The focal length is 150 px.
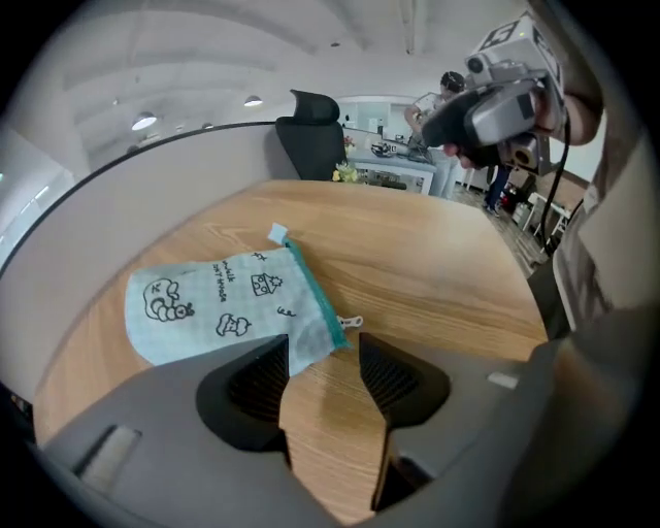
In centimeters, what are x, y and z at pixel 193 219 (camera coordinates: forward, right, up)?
(37.3, -39.3, 12.5)

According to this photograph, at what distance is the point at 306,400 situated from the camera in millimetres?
94

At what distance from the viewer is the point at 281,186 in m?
0.514

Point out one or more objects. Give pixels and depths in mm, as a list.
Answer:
- pouch (216, 300): 113 mm

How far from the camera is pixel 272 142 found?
595 mm

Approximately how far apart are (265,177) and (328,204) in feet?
1.505

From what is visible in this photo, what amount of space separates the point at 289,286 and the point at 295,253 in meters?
0.051

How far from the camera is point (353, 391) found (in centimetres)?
9.8

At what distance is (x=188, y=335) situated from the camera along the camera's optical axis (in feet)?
0.284

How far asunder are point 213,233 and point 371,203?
365 mm

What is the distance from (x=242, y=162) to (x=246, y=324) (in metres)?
0.638

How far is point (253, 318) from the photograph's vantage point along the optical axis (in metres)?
0.118

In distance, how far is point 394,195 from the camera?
0.397 meters

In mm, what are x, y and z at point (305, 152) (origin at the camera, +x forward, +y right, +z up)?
(645, -92, 515)

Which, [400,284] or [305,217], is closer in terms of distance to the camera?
[400,284]

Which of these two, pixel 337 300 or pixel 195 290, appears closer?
pixel 195 290

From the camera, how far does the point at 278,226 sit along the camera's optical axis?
232 mm

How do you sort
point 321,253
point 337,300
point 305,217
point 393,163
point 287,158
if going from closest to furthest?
point 337,300 → point 321,253 → point 305,217 → point 287,158 → point 393,163
